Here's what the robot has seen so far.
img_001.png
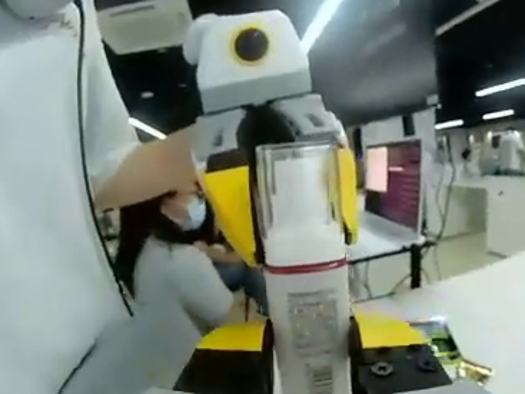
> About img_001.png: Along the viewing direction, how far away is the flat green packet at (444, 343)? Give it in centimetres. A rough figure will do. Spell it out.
Forty-one centimetres
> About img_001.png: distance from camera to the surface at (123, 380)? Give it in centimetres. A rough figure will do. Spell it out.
Twenty-one centimetres
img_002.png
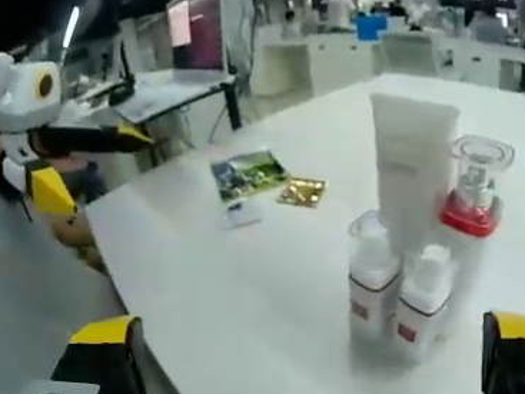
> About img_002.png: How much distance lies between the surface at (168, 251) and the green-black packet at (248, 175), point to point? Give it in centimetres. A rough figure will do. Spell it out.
Twenty centimetres
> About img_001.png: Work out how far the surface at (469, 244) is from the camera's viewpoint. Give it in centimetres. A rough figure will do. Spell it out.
Two hundred eighty-six centimetres
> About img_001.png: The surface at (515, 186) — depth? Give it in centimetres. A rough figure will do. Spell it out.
Two hundred twenty-two centimetres
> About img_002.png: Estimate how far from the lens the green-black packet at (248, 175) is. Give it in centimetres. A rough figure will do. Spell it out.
Fifty-three centimetres
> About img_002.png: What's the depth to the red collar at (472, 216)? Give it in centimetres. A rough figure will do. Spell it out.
Fifteen centimetres
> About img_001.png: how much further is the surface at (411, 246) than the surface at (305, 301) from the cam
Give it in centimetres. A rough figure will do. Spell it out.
Fifty-four centimetres
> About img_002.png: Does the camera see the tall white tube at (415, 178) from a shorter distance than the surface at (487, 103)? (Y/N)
Y
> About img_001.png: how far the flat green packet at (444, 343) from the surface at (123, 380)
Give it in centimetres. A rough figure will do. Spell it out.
Forty-nine centimetres
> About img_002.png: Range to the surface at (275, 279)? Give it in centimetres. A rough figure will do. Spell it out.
Thirty-two centimetres
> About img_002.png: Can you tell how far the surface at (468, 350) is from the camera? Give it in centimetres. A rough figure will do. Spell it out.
Nineteen centimetres
